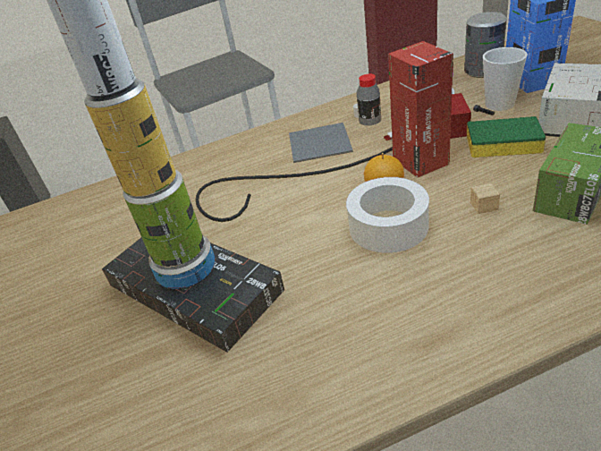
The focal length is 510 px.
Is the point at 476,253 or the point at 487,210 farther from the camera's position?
the point at 487,210

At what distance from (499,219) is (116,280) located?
0.548 meters

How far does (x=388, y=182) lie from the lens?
76.5cm

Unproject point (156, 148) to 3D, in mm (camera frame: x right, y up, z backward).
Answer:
(-160, 85, -561)

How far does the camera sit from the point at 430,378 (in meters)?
0.560

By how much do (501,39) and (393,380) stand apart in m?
0.768

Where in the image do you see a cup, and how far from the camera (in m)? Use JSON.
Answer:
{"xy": [503, 76], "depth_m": 0.920}

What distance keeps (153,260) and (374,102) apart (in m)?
0.533

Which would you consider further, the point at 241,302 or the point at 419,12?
the point at 419,12

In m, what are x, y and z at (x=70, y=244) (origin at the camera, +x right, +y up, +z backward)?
(-0.390, -0.033, -0.847)

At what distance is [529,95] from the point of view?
99.6 cm

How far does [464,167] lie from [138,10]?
1.754m

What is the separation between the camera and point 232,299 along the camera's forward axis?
0.643m

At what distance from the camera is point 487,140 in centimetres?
84.3

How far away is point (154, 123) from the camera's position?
55.4cm

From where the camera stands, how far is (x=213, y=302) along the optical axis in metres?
0.642

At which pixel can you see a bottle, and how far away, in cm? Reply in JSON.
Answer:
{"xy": [368, 100], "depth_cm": 96.8}

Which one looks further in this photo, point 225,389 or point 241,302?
point 241,302

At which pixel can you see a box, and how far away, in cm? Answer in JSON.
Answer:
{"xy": [576, 172], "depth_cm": 68.2}

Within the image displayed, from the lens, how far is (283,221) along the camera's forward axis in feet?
2.655
